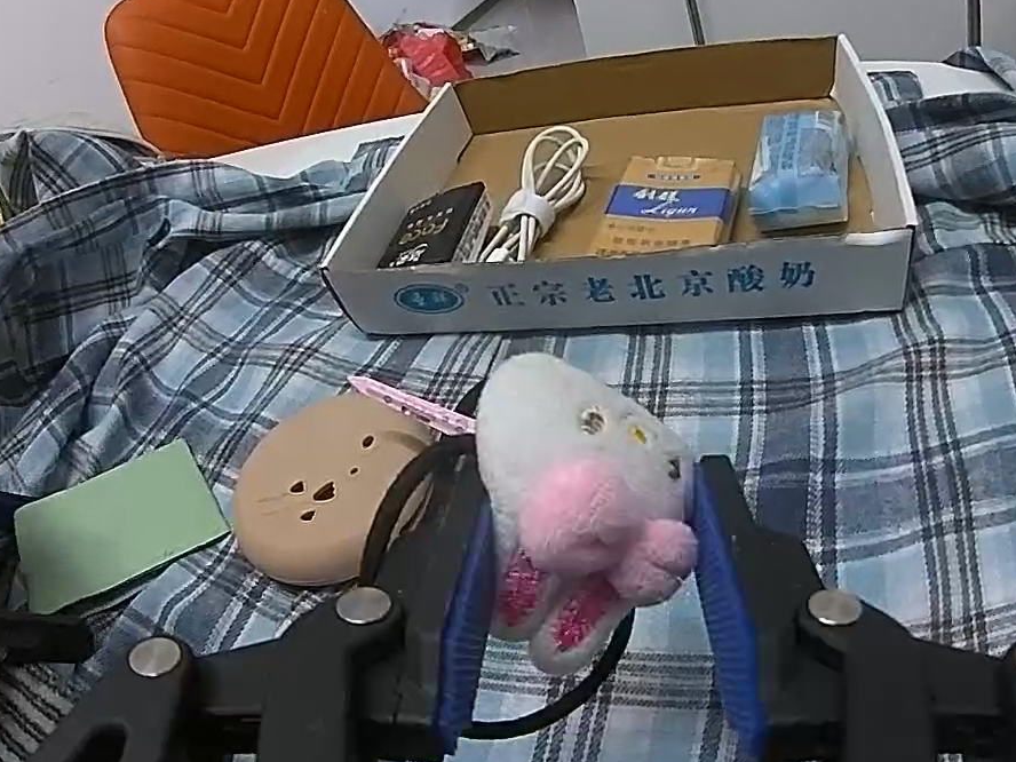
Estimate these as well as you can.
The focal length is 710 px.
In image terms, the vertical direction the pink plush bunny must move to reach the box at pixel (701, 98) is up.
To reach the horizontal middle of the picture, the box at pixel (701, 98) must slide left.
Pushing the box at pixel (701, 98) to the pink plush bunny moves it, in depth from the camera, closer
